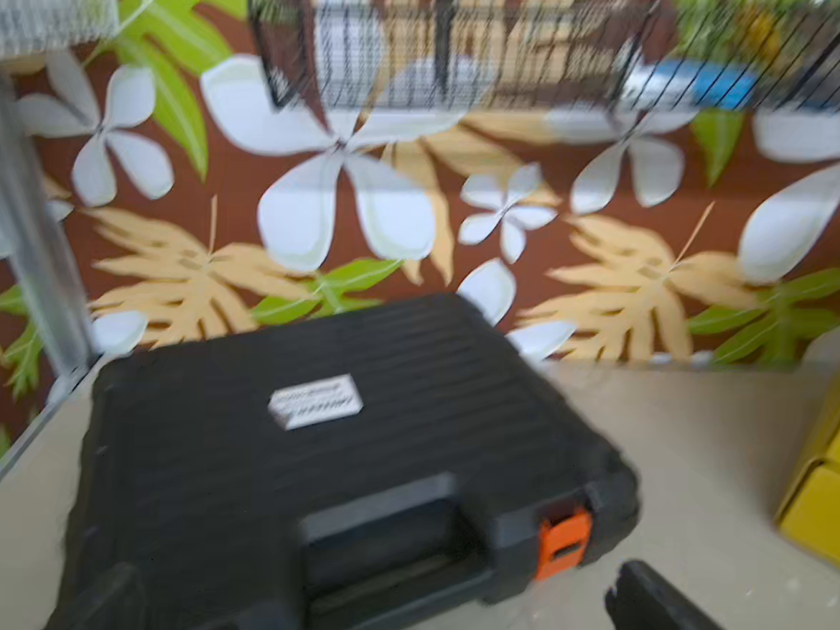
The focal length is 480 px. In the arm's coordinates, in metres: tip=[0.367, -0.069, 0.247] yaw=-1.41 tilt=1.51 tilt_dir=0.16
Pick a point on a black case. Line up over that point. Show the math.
Black case: at (335, 432)
Going straight down, the gripper lands: below the image
Error right in the image ≈ -0.030 m
Error up in the image ≈ 0.207 m
Image right, in the arm's axes = (cos(yaw), sin(yaw)) = (cos(-1.41), sin(-1.41)) = (0.160, -0.987)
Image up, in the arm's axes = (-sin(yaw), cos(yaw)) = (0.987, 0.160)
Move = error right · image right + error up · image up = -0.030 · (0.160, -0.987) + 0.207 · (0.987, 0.160) = (0.200, 0.063) m
New position = tip + move = (0.367, -0.069) + (0.200, 0.063) = (0.567, -0.006) m
Length of the move = √(0.200² + 0.063²) = 0.210 m
Lined up before moving (within 0.02 m)? 0.210 ≥ 0.02, so no
